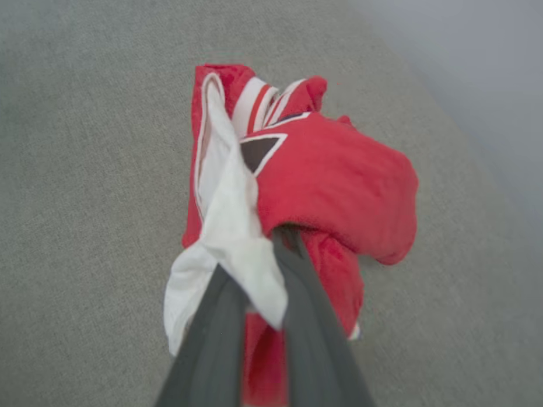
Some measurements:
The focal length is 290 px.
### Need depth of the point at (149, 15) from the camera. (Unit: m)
0.282

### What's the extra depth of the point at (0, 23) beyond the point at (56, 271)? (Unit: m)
0.054

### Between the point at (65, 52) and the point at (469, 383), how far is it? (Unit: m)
0.459

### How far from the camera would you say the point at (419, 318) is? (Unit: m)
0.231

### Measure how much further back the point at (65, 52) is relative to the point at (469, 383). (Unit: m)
0.035

